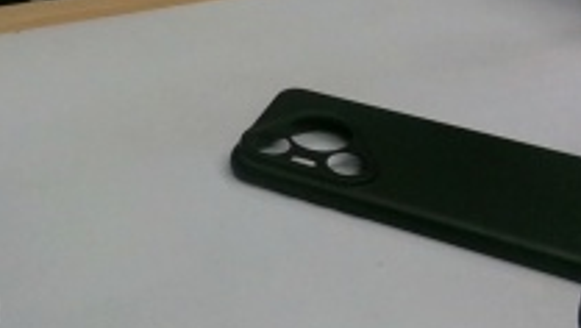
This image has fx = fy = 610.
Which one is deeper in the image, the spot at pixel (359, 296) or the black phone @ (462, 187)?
That would be the black phone @ (462, 187).
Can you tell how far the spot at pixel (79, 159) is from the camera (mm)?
Somewhere near 274 mm.
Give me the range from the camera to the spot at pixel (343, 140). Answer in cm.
Around 29.0 cm.
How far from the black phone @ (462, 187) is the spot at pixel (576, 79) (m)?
It comes to 0.158 m.
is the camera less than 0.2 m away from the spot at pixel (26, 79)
No
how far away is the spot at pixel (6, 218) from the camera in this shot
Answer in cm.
23.8 cm.
